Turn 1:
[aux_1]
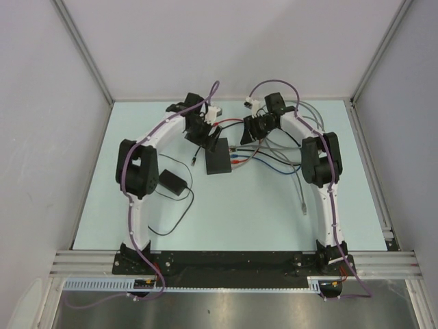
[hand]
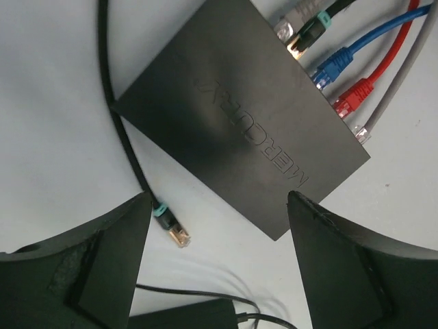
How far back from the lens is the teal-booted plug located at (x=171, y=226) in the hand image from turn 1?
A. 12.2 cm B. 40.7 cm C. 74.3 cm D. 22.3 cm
D. 22.3 cm
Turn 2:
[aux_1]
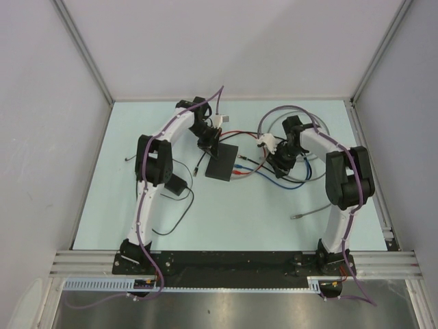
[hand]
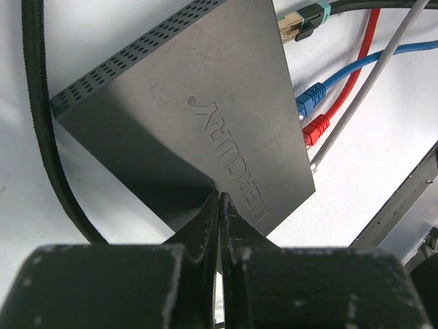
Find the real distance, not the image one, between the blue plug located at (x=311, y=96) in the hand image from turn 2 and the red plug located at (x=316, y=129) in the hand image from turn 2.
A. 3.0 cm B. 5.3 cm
A. 3.0 cm
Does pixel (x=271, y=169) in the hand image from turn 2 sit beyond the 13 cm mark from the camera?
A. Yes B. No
A. Yes
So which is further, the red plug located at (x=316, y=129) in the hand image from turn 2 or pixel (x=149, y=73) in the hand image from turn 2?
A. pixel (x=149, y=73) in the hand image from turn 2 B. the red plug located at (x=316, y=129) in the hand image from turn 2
B. the red plug located at (x=316, y=129) in the hand image from turn 2
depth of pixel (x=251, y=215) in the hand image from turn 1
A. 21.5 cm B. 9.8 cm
A. 21.5 cm
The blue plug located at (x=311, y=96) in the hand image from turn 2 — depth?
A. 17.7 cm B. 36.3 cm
A. 17.7 cm
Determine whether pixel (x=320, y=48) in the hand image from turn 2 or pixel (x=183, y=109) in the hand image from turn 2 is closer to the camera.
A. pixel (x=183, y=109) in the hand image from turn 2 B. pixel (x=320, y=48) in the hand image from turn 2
A. pixel (x=183, y=109) in the hand image from turn 2
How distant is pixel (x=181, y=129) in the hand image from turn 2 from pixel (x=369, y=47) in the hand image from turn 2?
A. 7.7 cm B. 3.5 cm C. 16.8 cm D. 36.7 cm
C. 16.8 cm
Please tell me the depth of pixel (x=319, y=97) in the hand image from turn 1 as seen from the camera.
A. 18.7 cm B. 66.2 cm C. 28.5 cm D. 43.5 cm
A. 18.7 cm
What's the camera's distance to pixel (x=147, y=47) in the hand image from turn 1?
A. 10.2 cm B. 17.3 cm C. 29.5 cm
B. 17.3 cm
